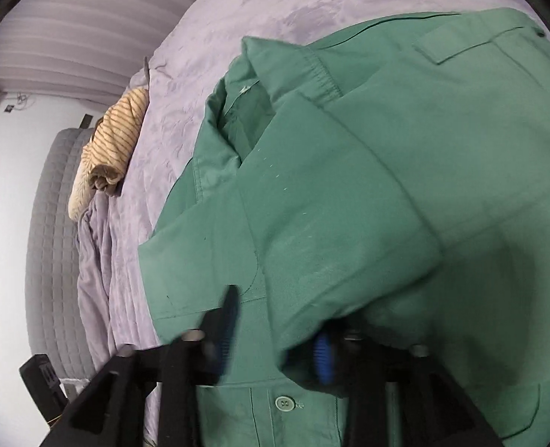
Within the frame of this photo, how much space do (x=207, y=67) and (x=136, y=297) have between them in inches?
18.32

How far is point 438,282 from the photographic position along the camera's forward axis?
0.275 feet

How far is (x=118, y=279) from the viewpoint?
0.513m

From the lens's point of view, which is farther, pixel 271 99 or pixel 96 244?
pixel 96 244

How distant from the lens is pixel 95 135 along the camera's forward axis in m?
0.592

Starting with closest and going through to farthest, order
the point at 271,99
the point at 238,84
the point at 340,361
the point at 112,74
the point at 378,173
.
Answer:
the point at 340,361 < the point at 378,173 < the point at 271,99 < the point at 238,84 < the point at 112,74

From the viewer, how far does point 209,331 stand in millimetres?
79

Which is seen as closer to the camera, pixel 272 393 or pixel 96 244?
pixel 272 393

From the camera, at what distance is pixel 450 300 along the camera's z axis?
0.079m

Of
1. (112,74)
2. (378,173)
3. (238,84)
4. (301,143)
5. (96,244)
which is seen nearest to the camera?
(378,173)

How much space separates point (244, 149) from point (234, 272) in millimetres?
103

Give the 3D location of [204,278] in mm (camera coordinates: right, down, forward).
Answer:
(-66, 52, 207)

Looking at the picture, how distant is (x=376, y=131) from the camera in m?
0.109

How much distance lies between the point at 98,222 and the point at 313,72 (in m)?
0.912

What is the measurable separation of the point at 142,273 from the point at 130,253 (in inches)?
8.03

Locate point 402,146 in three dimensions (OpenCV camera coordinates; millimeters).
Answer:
(65, -40, 101)

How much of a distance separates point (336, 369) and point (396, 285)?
43 mm

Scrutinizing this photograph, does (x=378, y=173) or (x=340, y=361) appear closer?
(x=340, y=361)

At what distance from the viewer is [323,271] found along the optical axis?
0.089 metres

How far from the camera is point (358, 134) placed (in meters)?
0.115

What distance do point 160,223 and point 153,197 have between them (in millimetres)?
87

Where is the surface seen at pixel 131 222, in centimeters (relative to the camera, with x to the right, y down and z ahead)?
(-34.7, -0.5, 48.4)

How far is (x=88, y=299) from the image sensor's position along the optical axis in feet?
1.997
